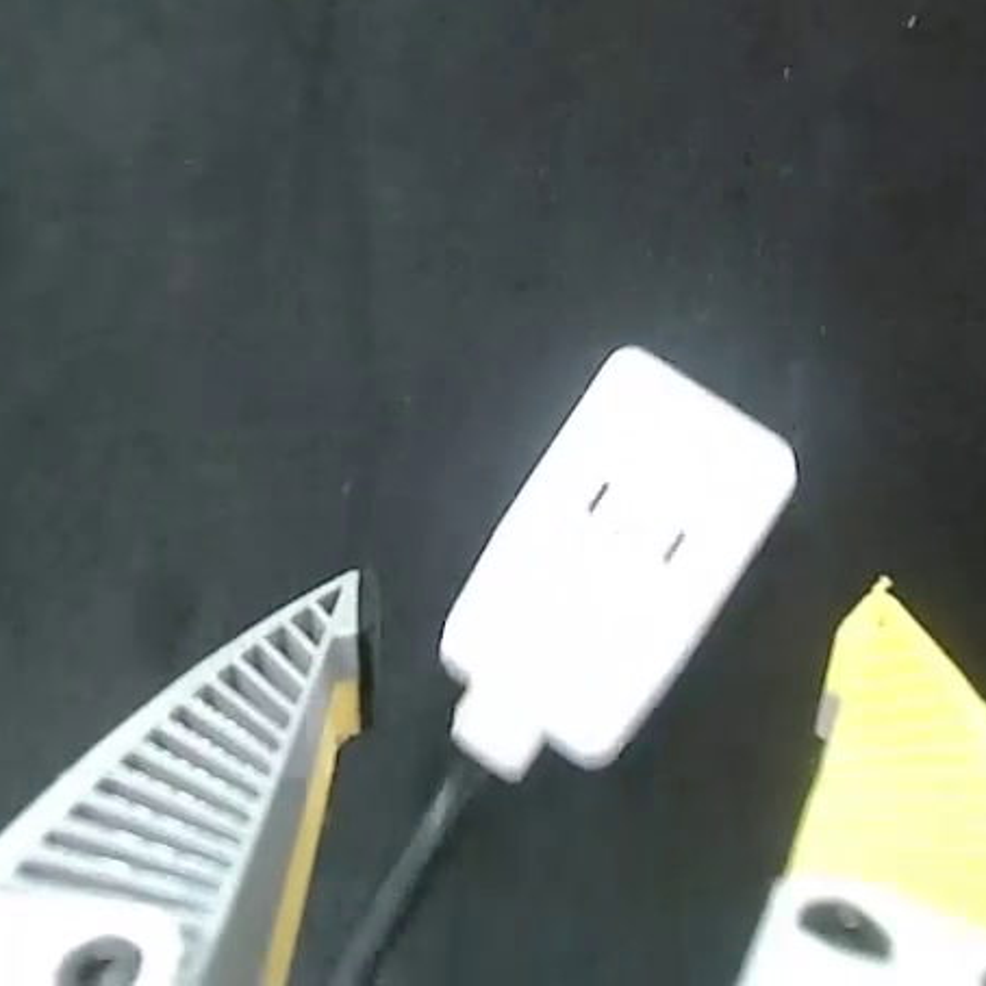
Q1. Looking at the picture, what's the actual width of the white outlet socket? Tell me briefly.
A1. About 0.031 meters, judging by the image.

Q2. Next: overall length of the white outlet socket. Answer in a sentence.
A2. It's about 0.061 meters long.

